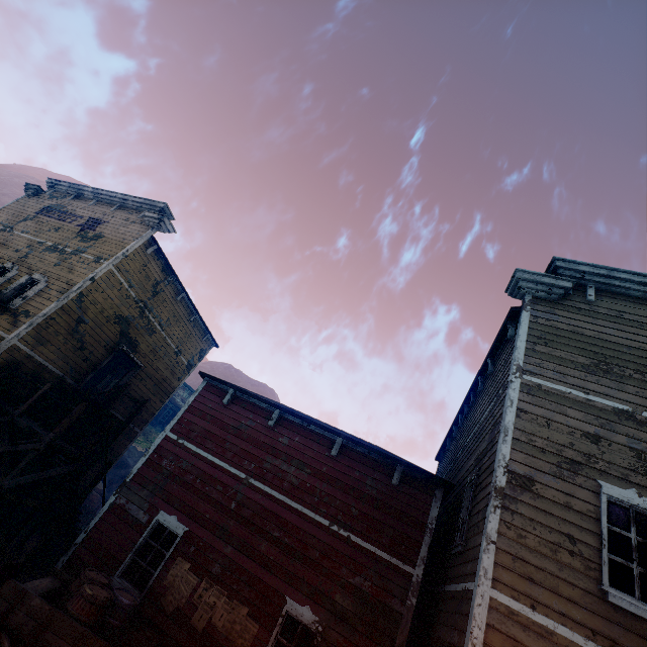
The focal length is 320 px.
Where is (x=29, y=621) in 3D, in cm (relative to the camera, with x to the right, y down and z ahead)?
(-491, 498, 541)

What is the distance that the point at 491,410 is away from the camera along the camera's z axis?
8039 mm

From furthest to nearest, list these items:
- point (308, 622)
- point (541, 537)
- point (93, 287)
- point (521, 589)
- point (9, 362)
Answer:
1. point (93, 287)
2. point (9, 362)
3. point (308, 622)
4. point (541, 537)
5. point (521, 589)

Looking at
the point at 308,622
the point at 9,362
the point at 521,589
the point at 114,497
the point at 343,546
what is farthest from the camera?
the point at 9,362

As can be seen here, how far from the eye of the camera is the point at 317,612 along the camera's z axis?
23.1ft

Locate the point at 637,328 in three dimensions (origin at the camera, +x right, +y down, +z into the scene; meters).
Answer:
(7.24, 0.10, 7.46)

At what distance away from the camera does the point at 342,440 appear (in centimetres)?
923

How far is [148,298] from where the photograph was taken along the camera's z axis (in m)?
14.8

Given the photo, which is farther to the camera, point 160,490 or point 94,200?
point 94,200

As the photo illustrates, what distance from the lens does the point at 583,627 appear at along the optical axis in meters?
4.49

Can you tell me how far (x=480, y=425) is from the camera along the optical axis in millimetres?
8805

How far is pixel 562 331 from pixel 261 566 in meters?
9.04

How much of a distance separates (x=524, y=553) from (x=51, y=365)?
14999mm

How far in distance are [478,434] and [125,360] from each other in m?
19.7

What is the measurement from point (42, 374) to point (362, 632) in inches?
510

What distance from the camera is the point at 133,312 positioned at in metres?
14.4

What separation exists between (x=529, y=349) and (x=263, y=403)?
7.53 m

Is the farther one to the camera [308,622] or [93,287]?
[93,287]

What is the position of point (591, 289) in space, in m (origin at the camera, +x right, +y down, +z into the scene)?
(6.81, -0.86, 8.20)

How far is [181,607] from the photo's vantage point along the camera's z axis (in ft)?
24.1

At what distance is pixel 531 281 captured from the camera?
330 inches

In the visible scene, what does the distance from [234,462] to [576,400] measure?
8511mm

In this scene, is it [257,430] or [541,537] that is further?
[257,430]
